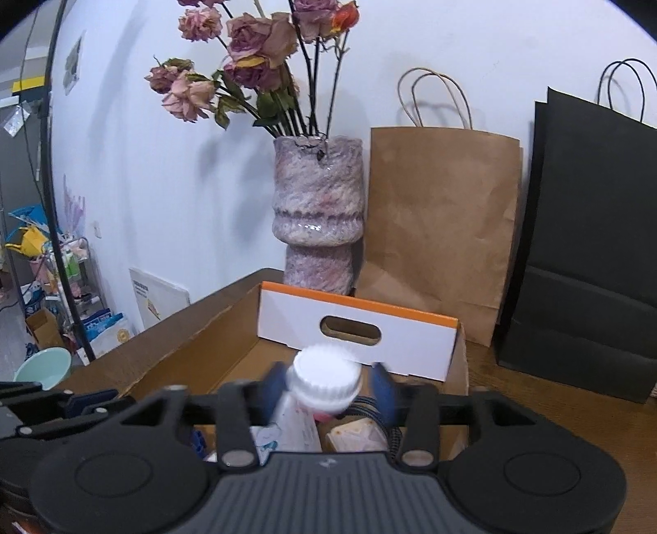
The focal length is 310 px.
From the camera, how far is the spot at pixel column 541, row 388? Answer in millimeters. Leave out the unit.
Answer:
288
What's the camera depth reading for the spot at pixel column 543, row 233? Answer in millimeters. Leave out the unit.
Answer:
263
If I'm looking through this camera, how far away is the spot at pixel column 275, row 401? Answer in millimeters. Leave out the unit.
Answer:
100
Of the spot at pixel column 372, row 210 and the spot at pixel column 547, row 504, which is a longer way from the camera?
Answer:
spot at pixel column 372, row 210
